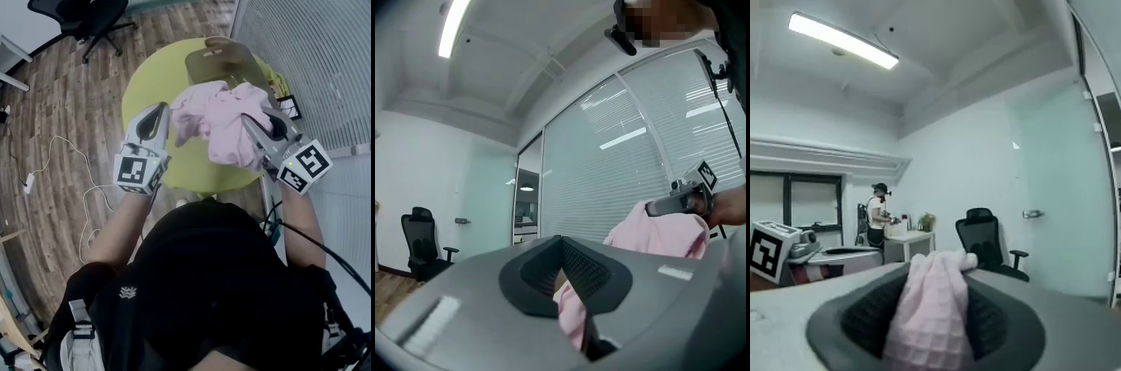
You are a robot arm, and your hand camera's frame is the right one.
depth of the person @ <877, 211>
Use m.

Its depth is about 2.530 m.

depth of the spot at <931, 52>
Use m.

Its depth is about 2.371 m.

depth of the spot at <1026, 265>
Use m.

Its depth is about 1.832 m.

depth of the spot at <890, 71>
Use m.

Its depth is about 2.639 m.

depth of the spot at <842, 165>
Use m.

Its depth is about 2.785 m.

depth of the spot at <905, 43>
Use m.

Its depth is about 2.124 m.

